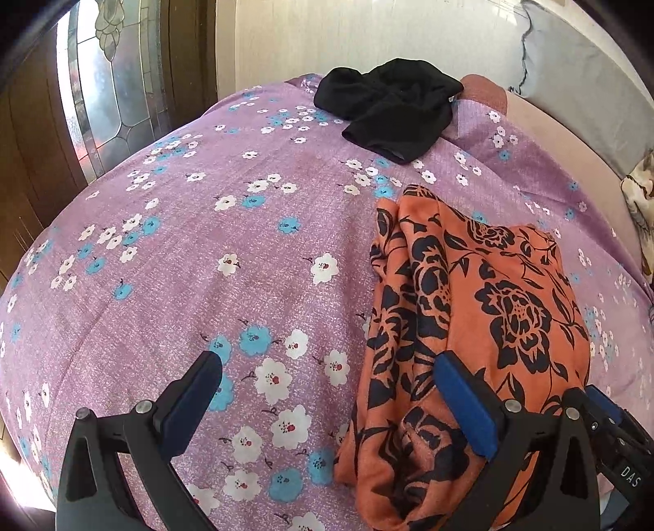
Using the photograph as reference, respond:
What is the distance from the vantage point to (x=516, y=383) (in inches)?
3.77

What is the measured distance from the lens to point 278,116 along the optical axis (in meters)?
0.389

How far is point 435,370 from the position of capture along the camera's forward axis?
10.1 cm

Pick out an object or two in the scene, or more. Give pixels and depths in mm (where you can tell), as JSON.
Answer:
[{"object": "leaded glass door panel", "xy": [110, 94]}, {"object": "black garment", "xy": [388, 106], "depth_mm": 323}]

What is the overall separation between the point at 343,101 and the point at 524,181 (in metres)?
0.382

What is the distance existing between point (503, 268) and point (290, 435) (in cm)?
18.5

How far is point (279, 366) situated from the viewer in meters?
0.142

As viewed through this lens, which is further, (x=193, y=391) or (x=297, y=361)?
(x=297, y=361)

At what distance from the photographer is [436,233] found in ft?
0.516

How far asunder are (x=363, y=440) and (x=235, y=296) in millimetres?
124

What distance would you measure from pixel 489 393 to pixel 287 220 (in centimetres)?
20.3

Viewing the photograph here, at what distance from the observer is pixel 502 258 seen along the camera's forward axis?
0.558ft

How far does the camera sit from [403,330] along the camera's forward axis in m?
0.129

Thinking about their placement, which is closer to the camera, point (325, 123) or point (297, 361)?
point (297, 361)

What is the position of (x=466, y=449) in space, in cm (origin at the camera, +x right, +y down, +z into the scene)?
(5.9, 7.1, 7.5)

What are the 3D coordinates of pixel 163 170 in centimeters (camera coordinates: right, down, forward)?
(-22.8, -15.6, 27.3)

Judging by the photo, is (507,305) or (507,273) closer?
(507,305)

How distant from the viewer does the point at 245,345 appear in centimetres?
14.6
